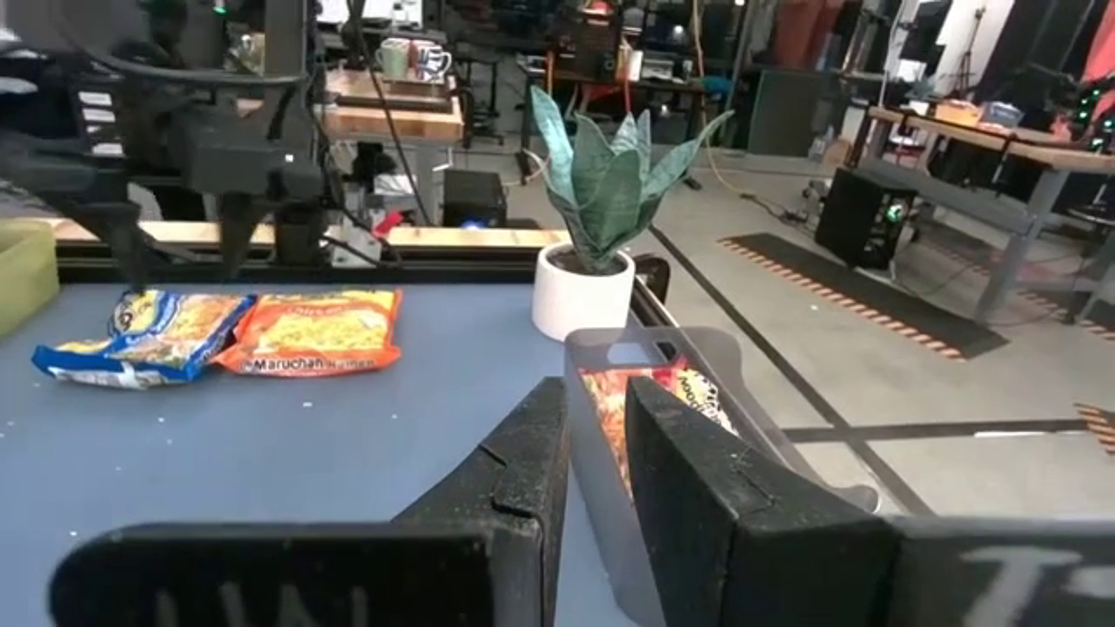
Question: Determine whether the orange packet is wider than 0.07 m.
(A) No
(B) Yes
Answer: B

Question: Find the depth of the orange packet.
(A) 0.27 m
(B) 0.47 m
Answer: B

